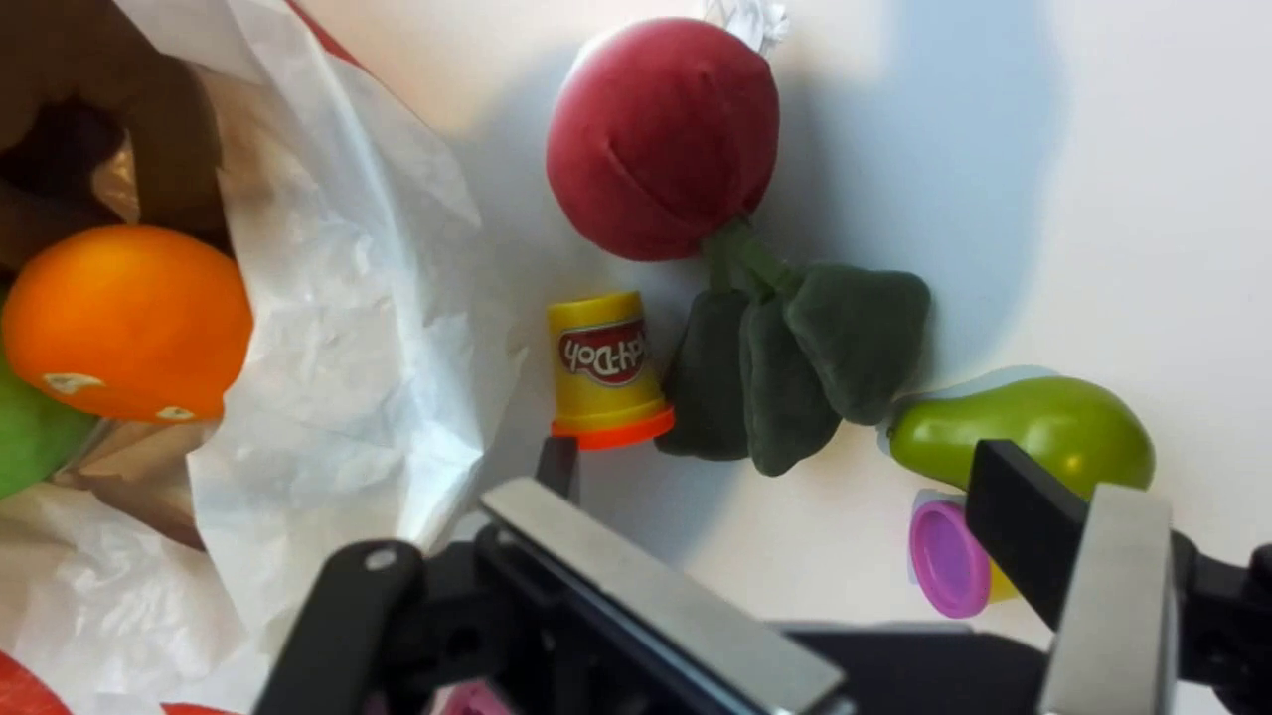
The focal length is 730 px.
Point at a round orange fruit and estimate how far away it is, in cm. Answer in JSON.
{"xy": [128, 318], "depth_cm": 23.0}
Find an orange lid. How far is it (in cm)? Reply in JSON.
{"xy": [615, 433], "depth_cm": 27.5}
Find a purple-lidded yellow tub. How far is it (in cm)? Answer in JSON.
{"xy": [950, 558], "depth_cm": 33.0}
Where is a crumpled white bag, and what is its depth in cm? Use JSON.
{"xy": [343, 338], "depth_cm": 24.4}
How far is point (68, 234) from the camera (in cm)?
24.7
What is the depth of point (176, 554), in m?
0.286
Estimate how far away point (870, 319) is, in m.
0.288
